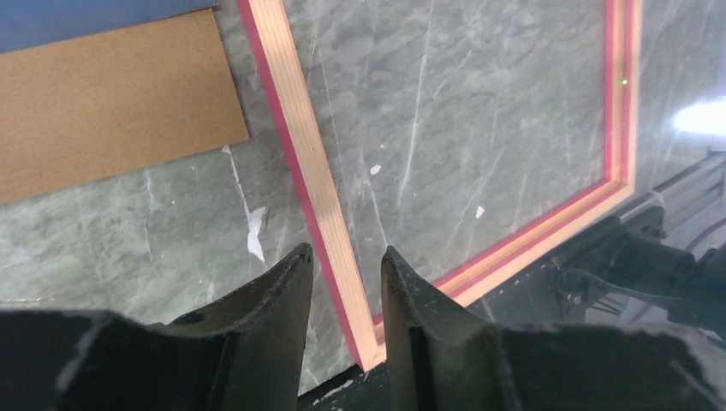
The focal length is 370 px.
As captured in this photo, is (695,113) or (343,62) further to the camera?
(695,113)

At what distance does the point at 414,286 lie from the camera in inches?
3.89

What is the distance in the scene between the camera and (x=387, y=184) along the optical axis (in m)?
0.246

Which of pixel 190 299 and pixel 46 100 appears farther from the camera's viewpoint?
pixel 190 299

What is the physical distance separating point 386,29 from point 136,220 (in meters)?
0.173

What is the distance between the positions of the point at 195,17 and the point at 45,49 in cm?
5.9

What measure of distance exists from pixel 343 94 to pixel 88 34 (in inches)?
4.79

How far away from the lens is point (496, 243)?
0.315 meters

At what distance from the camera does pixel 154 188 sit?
0.586ft

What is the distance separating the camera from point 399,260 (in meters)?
0.122

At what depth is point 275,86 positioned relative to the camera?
19.3 cm

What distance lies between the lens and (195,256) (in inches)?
7.68

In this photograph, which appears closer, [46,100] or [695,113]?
[46,100]

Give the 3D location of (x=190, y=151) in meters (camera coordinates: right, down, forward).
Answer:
(-0.083, -0.027, 0.178)

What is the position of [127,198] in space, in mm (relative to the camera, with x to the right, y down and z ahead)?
(-111, -5, 174)

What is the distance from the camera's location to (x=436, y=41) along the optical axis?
24.1cm

